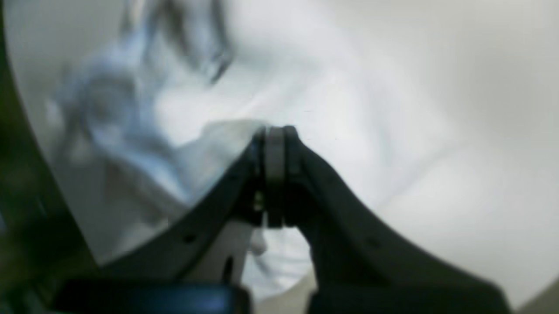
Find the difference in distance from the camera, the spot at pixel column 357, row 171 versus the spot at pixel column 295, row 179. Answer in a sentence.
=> Measured from the camera, the spot at pixel column 357, row 171 sits behind the spot at pixel column 295, row 179 by 12.1 cm.
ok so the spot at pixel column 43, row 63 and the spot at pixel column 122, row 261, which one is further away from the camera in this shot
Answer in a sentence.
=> Ranking the spot at pixel column 43, row 63 and the spot at pixel column 122, row 261 by depth, the farther comes out as the spot at pixel column 43, row 63.
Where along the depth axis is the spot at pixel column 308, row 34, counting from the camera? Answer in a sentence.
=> In camera coordinates, the spot at pixel column 308, row 34 has a depth of 20.2 cm.
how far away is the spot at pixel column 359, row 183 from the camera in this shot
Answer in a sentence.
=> The spot at pixel column 359, row 183 is at a depth of 21.1 cm.
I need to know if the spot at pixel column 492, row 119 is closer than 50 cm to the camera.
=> yes
